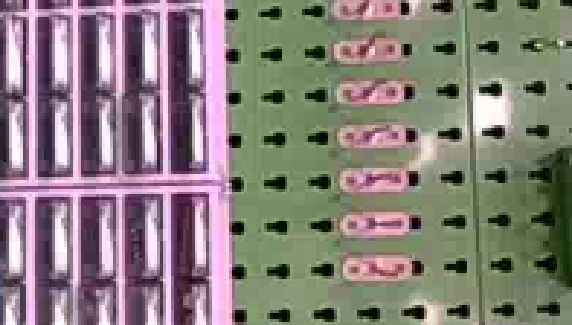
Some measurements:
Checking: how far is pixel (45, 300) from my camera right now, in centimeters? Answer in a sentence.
As far as I can tell, pixel (45, 300) is 55.6 centimeters from the camera.
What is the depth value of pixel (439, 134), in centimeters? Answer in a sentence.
The range from the camera to pixel (439, 134) is 74.3 centimeters.
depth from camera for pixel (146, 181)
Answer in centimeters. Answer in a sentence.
Measured from the camera, pixel (146, 181) is 56.2 centimeters away.
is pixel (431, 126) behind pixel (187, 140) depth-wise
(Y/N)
Y.
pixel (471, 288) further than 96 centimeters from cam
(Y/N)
N.
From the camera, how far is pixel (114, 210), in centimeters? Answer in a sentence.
Pixel (114, 210) lies at roughly 55.8 centimeters from the camera.
